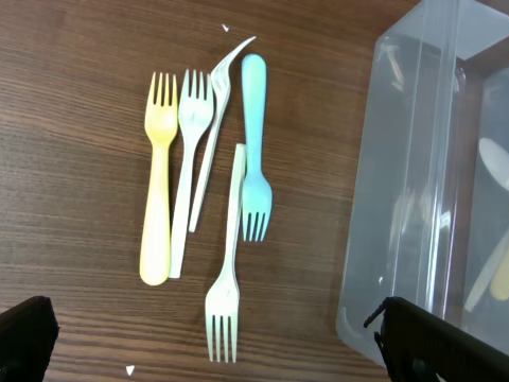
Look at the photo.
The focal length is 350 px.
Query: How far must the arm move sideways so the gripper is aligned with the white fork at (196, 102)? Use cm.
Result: 1.8 cm left
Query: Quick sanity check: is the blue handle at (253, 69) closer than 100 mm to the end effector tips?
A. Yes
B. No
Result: B
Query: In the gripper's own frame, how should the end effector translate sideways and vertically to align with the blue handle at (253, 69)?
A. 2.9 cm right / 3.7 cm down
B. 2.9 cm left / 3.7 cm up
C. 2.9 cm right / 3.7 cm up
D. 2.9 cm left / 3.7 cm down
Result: C
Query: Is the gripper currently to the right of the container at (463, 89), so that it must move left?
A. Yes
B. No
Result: B
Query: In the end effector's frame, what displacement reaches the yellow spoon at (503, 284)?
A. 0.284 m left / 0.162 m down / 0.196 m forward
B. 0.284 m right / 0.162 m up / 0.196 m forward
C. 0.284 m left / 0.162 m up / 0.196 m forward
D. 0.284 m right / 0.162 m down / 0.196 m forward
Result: D
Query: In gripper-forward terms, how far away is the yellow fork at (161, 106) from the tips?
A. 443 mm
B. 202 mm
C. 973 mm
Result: B
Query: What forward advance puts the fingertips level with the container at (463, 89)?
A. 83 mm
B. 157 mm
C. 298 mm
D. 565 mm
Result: C
